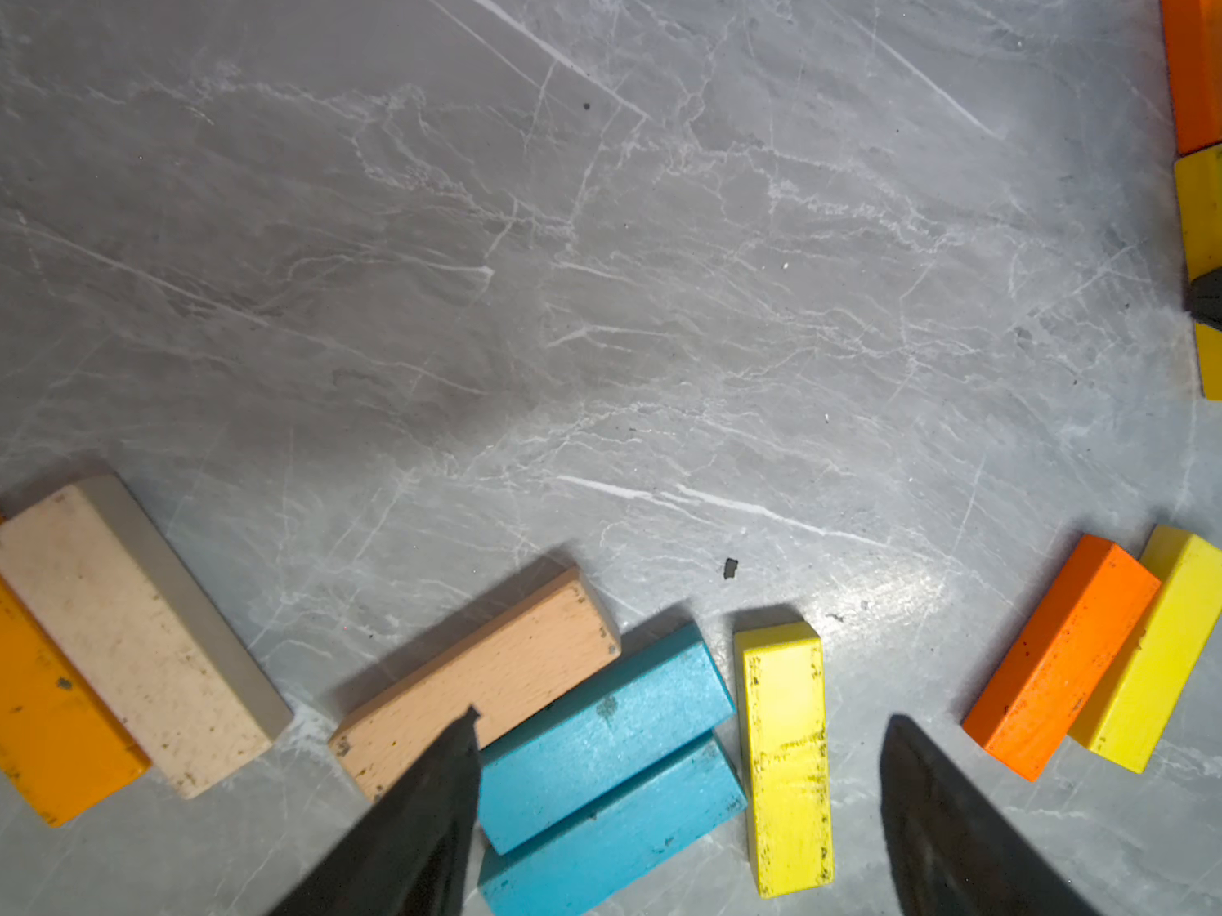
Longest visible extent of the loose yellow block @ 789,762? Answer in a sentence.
Lengthwise, the loose yellow block @ 789,762 comes in at around 94 millimetres.
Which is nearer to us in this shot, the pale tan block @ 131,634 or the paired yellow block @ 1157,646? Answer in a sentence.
Looking at the pale tan block @ 131,634 and the paired yellow block @ 1157,646, what sits nearer the lens is the pale tan block.
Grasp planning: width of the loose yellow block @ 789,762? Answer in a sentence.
Measured across, the loose yellow block @ 789,762 comes to 31 millimetres.
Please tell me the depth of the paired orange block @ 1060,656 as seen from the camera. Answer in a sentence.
Looking through the camera, the paired orange block @ 1060,656 is about 211 millimetres away.
